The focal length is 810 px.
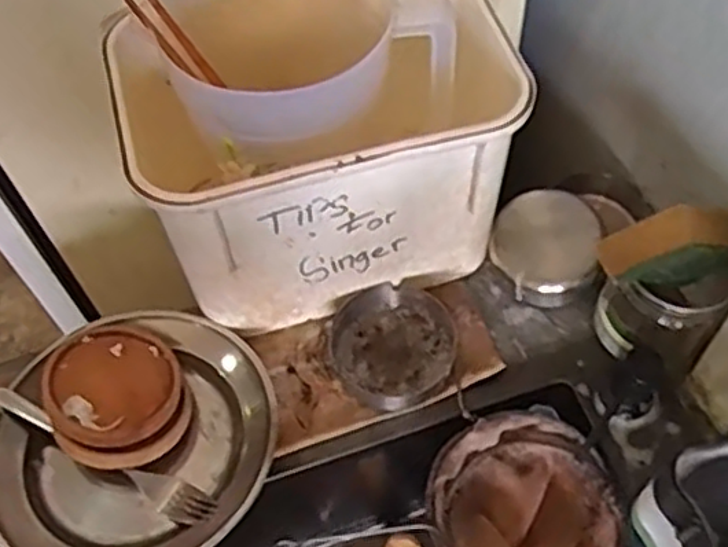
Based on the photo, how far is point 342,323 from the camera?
2.214ft

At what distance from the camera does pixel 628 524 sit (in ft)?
1.911

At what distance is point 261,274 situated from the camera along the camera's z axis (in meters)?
0.611

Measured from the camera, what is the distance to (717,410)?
0.621 m

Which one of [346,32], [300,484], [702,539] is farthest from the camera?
[300,484]

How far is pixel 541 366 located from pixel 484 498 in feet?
0.408

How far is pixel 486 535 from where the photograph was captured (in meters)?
0.592

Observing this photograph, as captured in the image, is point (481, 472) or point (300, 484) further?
point (300, 484)

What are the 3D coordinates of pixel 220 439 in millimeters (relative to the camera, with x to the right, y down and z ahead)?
(-112, 129, 643)

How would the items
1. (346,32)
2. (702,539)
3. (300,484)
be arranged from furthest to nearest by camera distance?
(300,484) → (346,32) → (702,539)

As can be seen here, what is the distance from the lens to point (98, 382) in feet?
2.018

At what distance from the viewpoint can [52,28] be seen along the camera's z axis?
2.142ft

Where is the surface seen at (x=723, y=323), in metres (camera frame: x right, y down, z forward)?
(0.267, 0.037, 0.597)

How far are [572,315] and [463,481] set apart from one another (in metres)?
0.177

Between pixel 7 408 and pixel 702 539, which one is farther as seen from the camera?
pixel 7 408

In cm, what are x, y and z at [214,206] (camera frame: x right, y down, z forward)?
(-9.3, -4.2, 51.4)

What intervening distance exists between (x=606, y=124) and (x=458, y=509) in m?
0.373

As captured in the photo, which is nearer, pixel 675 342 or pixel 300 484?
pixel 675 342

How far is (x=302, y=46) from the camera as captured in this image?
63.9 cm

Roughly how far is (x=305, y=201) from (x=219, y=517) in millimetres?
233

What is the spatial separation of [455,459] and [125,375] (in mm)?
258

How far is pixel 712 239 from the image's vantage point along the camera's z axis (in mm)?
544

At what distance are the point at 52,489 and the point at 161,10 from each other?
1.193ft
